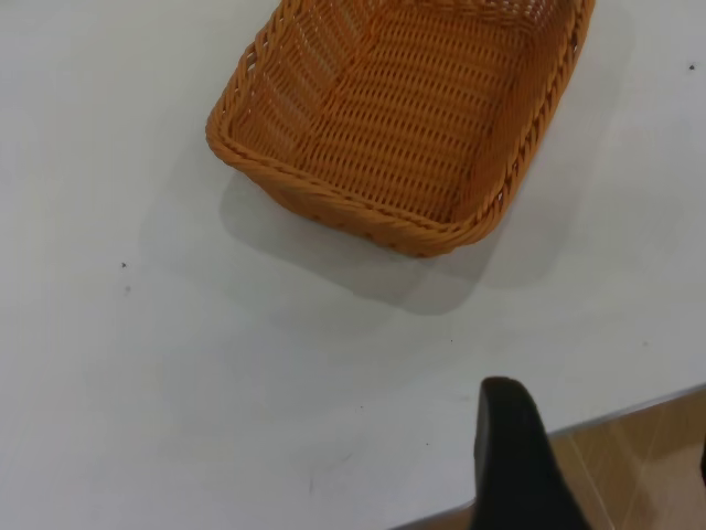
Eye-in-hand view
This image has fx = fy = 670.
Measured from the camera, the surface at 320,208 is 17.6 in away.
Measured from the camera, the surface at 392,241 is 18.0 in away.
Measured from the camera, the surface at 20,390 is 18.3 in away.
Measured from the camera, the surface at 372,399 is 17.7 in away.
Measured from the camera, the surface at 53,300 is 19.5 in away.
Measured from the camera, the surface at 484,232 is 15.8 in away.
